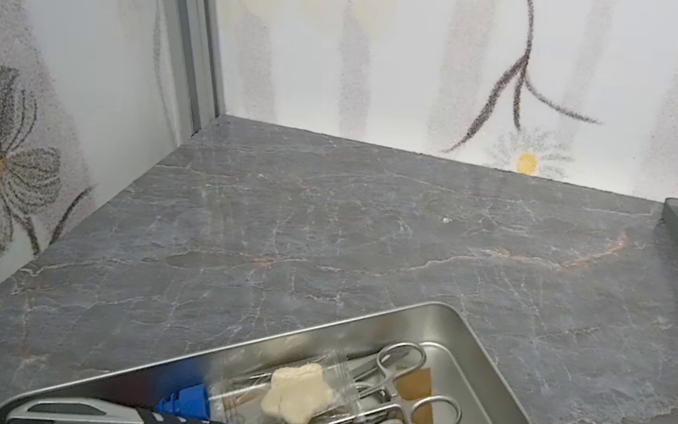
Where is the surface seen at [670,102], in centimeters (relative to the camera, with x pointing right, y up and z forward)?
(28.2, 8.6, 41.3)

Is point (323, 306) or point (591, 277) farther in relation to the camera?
point (591, 277)

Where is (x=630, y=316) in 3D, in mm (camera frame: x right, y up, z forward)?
(181, -60, 302)

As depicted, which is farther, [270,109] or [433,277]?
[270,109]

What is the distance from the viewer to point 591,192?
0.421 metres

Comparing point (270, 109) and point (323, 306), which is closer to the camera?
point (323, 306)

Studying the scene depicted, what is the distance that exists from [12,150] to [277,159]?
0.575ft

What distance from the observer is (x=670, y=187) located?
44.0 cm

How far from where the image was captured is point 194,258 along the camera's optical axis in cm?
33.9

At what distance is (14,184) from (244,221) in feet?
0.480

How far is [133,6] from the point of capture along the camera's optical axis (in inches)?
17.58

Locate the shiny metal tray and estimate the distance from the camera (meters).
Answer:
(494,414), 0.233 meters

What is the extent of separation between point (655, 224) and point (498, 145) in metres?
0.150

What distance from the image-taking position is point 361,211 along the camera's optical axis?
0.388m

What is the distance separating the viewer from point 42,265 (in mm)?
334

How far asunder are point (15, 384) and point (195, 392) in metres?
0.087

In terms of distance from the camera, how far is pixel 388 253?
349mm

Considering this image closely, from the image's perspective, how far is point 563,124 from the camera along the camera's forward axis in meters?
0.448
